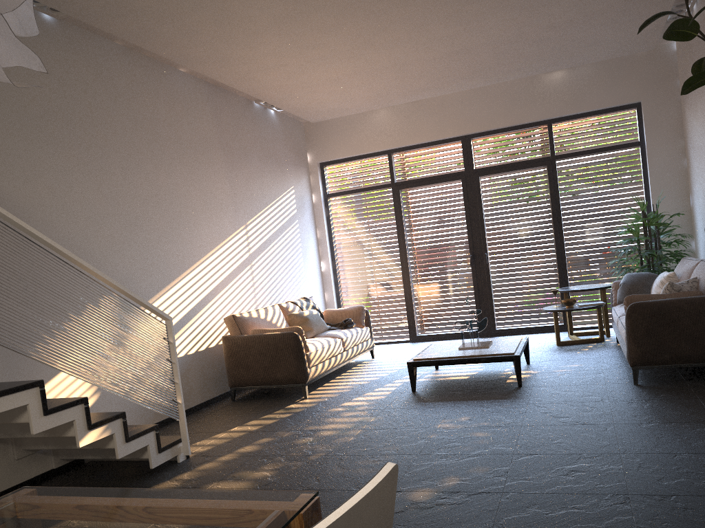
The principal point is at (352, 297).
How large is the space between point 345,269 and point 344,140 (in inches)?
77.2

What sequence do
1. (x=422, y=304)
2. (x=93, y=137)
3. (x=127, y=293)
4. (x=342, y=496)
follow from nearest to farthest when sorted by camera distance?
(x=342, y=496) → (x=127, y=293) → (x=93, y=137) → (x=422, y=304)

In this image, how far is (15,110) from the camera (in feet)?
14.6

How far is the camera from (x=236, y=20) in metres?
5.10

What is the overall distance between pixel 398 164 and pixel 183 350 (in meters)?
4.63

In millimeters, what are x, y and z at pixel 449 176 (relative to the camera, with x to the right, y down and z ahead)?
(1400, -1756, 8821)

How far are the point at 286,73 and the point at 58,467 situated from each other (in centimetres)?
449

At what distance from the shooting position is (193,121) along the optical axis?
21.7 feet

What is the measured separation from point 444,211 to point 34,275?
6517mm

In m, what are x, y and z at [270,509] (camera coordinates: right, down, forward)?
(-0.19, 0.51, 1.46)

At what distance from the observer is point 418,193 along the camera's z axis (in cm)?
906

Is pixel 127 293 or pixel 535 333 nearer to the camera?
pixel 127 293

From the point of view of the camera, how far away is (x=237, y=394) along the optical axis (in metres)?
6.79

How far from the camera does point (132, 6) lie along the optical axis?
4.62 meters

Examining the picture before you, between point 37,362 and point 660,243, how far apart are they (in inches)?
267

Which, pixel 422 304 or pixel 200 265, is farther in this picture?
pixel 422 304

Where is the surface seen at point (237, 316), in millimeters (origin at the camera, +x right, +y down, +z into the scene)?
(-1210, 201, 6395)

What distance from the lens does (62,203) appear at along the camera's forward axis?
15.7 ft

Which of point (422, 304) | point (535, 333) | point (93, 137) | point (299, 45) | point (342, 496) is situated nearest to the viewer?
point (342, 496)

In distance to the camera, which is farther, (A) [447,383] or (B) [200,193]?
(B) [200,193]

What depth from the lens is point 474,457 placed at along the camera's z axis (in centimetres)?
376

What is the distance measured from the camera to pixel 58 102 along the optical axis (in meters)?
4.85

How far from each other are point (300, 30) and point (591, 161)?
463 centimetres
